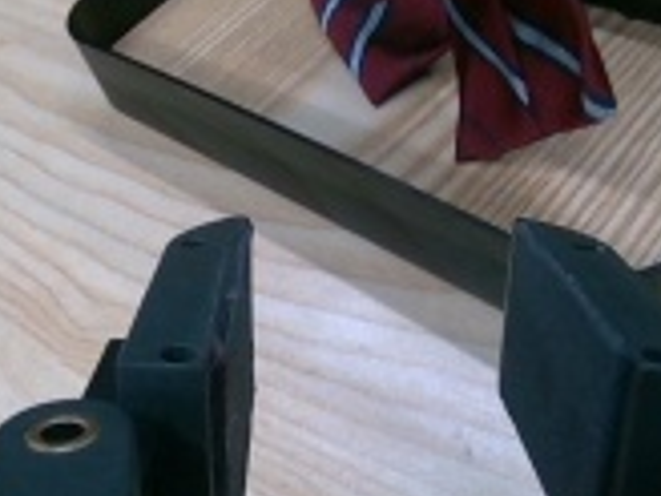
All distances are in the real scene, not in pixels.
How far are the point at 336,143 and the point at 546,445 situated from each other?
0.158m

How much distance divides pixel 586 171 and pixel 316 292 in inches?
2.87

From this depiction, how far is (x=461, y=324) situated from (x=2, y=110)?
0.601 feet

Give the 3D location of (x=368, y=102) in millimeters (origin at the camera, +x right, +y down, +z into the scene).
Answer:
(11, -41, 248)

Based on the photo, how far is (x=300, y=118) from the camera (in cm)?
25.0

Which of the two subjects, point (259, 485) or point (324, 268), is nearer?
point (259, 485)

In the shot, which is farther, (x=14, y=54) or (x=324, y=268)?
(x=14, y=54)

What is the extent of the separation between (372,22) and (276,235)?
69 millimetres

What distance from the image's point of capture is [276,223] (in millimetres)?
240

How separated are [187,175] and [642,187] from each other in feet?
0.415

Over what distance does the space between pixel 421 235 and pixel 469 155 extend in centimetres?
3.0

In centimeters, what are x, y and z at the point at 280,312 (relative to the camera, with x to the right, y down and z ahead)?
(-1.3, 1.6, 22.1)

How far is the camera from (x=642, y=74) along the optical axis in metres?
0.232

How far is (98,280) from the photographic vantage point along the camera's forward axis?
0.788 ft

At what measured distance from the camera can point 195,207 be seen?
0.822 feet

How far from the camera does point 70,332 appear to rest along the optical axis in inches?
9.08

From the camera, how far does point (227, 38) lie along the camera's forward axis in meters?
0.281

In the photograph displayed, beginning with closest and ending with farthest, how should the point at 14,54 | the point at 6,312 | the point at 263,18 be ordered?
the point at 6,312 → the point at 263,18 → the point at 14,54

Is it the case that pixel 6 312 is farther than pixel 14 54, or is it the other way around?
pixel 14 54

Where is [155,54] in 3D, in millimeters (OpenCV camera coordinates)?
(-57, -63, 284)

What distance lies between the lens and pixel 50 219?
260 millimetres

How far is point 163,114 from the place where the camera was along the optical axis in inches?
10.23

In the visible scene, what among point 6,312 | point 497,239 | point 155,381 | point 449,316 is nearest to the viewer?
point 155,381
